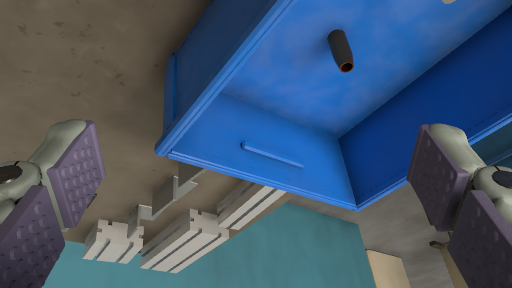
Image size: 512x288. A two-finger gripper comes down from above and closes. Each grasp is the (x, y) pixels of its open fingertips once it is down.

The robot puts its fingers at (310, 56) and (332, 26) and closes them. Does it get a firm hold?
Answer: No

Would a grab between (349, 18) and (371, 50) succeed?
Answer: No

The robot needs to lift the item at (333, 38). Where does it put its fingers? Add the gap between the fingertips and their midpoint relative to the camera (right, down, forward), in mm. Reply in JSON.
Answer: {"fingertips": [[322, 54], [359, 40]], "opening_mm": 43, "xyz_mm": [96, -110, 464]}

